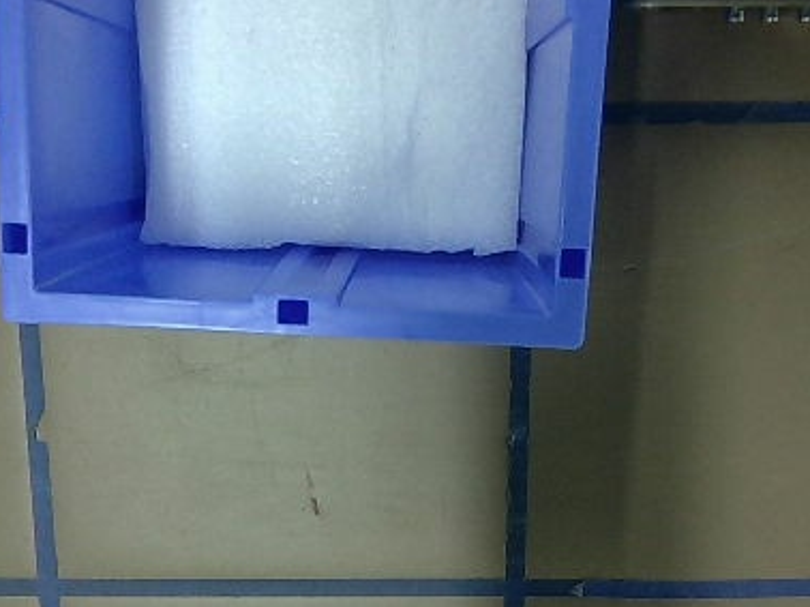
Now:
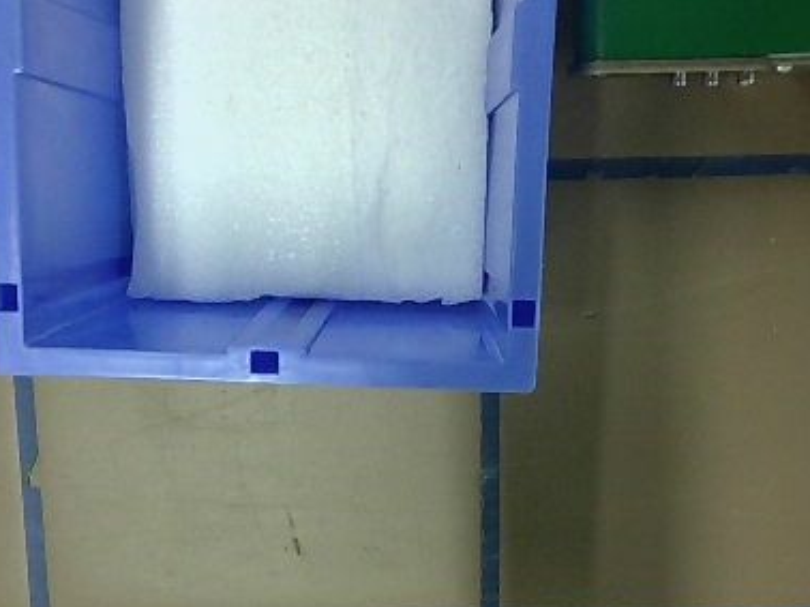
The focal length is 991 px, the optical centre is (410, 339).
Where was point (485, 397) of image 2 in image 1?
[516, 353]
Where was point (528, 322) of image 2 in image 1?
[578, 273]
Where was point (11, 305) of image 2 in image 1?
[20, 247]
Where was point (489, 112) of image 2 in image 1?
[529, 49]
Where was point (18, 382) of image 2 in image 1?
[23, 331]
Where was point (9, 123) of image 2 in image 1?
[17, 47]
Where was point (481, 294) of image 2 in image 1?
[515, 245]
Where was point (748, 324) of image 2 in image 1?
[794, 281]
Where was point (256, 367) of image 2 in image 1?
[283, 317]
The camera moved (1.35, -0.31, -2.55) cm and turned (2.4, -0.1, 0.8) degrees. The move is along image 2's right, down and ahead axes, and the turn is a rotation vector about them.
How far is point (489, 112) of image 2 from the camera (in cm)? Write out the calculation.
In image 1: (529, 49)
Lens distortion: small
With the camera's turn undone = (529, 49) rotated by (-2.4, 0.1, -0.8) degrees = (526, 92)
Disparity in x = 526 - 489 = 37 px
Pixels from centre = 526 - 410 = 116 px
Depth = (focal length * move right - pixels from centre * move ahead) / disparity = (991 * 1.35 - 116 * (-2.55)) / 37 = (1337.85 - (-295.8)) / 37 = 1633.65 / 37 = 44.2 cm
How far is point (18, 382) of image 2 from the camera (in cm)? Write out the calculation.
In image 1: (23, 331)
Lens distortion: small
With the camera's turn undone = (23, 331) rotated by (-2.4, 0.1, -0.8) degrees = (25, 378)
Disparity in x = 25 - 18 = 7 px, too small to triangulate
Estimated depth ~ 51.2 cm
